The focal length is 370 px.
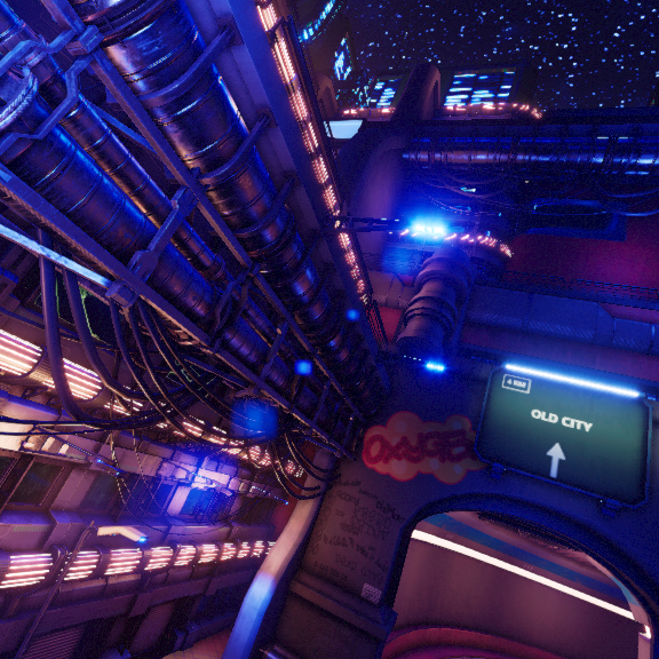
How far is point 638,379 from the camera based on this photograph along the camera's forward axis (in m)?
21.6

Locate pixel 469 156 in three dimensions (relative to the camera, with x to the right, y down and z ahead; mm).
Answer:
(14427, -17768, 37946)

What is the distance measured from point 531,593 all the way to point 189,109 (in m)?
55.9

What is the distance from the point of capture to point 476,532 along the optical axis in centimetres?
3616

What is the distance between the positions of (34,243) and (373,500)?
19683 millimetres

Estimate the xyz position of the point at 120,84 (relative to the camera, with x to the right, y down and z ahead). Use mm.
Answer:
(-3053, -3585, 5464)

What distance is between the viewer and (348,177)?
29762 millimetres

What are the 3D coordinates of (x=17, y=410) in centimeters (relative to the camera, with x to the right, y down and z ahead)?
(-769, 200, 905)

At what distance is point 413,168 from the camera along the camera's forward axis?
4369cm

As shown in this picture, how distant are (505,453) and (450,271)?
10.7 m

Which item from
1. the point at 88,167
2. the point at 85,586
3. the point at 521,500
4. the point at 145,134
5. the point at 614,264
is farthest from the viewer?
the point at 614,264

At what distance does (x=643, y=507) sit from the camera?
17160 mm

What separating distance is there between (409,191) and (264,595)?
41728mm

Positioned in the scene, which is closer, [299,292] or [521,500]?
[299,292]

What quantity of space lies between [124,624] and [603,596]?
181 feet

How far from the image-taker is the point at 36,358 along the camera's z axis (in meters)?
8.45

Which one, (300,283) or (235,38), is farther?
(300,283)

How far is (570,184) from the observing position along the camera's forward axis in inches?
1558

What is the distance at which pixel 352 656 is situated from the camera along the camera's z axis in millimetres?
17077

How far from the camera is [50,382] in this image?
8941 millimetres

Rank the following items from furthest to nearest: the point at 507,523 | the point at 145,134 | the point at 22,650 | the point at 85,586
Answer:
the point at 507,523 > the point at 85,586 > the point at 22,650 > the point at 145,134

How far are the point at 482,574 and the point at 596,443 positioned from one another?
29.1 m

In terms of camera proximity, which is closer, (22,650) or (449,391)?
(22,650)
